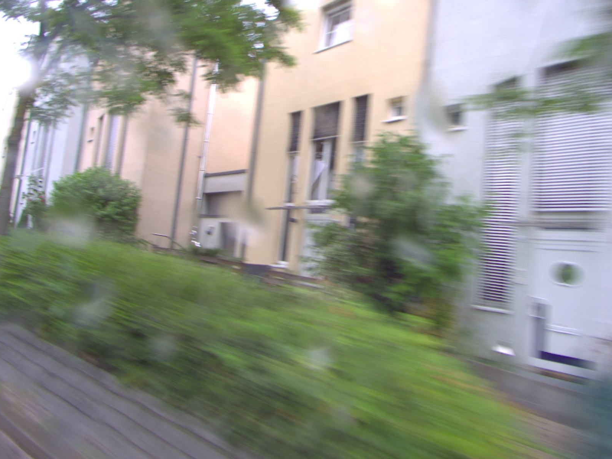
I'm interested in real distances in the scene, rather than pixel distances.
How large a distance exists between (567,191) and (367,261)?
3.40 m

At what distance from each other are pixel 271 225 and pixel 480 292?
5.61m

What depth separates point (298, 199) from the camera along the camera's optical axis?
9807mm

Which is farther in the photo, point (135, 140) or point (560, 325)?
point (135, 140)

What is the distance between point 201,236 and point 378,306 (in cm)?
811

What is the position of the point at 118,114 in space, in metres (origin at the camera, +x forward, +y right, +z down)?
(5.97, -2.87, -1.69)

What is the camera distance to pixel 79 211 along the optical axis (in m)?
10.2

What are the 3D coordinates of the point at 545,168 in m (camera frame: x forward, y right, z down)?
(6.25, 4.05, -0.99)

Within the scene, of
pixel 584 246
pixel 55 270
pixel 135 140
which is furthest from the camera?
pixel 135 140

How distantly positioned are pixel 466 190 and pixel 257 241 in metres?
5.75

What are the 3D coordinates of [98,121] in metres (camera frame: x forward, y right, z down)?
(14.54, -7.72, -3.86)

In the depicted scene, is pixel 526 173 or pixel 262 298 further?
pixel 262 298

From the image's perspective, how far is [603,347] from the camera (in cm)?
524

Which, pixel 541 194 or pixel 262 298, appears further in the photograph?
pixel 262 298

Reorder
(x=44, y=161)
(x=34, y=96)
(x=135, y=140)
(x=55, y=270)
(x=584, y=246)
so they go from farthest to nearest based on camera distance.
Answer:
(x=44, y=161) > (x=135, y=140) > (x=34, y=96) > (x=584, y=246) > (x=55, y=270)

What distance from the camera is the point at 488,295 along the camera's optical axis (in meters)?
6.52

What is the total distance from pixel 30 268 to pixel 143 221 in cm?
852

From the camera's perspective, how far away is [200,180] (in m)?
12.7

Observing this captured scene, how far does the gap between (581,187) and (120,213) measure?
10.5 meters

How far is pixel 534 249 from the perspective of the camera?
245 inches

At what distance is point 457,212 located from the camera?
6.09m

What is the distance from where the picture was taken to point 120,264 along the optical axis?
3.44 meters

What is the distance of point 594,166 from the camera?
5786 mm
